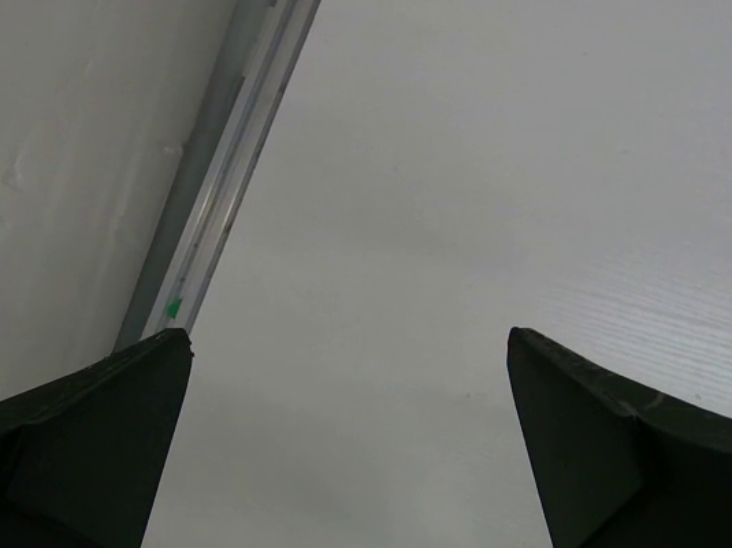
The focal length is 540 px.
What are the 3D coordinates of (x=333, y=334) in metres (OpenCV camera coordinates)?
(-0.022, 0.041, 0.367)

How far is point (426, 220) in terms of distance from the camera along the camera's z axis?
37.1 centimetres

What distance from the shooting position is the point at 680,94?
1.176 feet

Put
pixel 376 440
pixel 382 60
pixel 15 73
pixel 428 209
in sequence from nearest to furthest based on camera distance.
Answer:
pixel 15 73 < pixel 376 440 < pixel 428 209 < pixel 382 60

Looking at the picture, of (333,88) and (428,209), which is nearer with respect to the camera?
(428,209)

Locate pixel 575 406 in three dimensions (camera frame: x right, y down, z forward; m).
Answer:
(0.040, 0.026, 0.102)

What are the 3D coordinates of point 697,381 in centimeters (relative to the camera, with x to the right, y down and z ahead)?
(20.2, 6.6, 32.4)

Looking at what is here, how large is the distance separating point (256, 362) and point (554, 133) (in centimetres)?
26.0

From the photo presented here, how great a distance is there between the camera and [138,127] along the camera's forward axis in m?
0.40

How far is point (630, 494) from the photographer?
0.267 feet

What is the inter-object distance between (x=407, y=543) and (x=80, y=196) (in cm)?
31.4

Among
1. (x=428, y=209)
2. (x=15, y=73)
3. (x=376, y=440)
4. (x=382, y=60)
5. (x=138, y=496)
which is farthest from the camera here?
(x=382, y=60)

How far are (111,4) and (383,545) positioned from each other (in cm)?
38.6

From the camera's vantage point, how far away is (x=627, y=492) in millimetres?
82

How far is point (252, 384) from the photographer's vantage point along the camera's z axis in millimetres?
369

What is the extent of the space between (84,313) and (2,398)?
80 millimetres

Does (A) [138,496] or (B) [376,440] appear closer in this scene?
(A) [138,496]

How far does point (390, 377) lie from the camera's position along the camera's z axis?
1.164ft

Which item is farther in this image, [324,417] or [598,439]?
[324,417]

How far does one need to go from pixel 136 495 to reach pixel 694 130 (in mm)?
385

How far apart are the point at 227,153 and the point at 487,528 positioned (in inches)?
13.20

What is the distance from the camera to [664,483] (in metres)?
0.07

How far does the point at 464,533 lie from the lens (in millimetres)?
329
